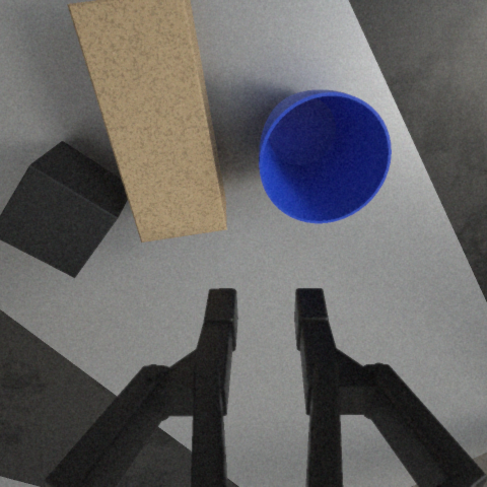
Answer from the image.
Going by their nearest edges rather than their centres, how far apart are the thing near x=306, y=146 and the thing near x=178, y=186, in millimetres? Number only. 18
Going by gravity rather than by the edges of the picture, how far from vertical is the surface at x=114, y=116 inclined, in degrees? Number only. 90
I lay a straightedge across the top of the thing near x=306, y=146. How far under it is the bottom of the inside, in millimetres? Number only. 49
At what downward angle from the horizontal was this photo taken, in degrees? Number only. 61
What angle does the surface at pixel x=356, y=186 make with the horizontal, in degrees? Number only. 84
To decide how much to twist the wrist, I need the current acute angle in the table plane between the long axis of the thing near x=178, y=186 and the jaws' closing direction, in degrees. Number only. 84
